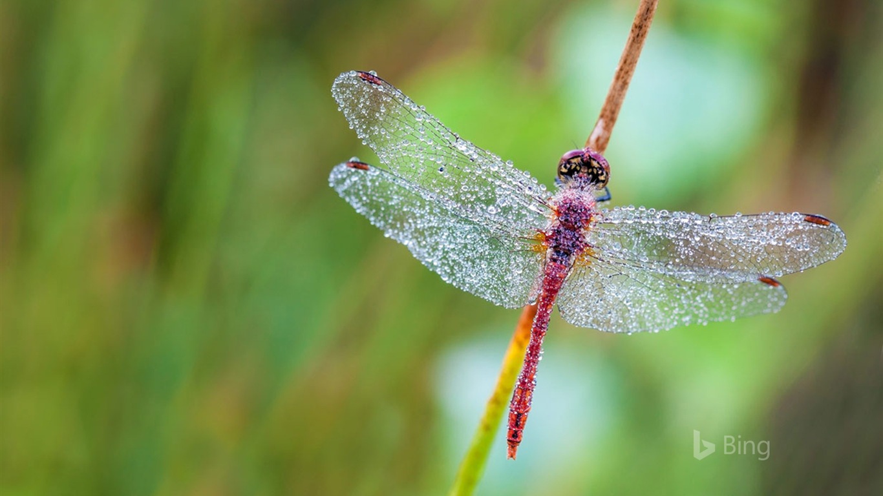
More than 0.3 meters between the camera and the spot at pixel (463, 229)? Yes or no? no
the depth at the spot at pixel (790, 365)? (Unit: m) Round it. 0.12 meters
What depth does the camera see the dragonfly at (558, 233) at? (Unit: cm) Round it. 11 centimeters
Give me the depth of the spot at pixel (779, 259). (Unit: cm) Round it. 10 centimeters
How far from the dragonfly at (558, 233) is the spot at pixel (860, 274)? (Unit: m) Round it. 0.04 meters
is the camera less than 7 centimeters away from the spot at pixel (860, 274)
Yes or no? no
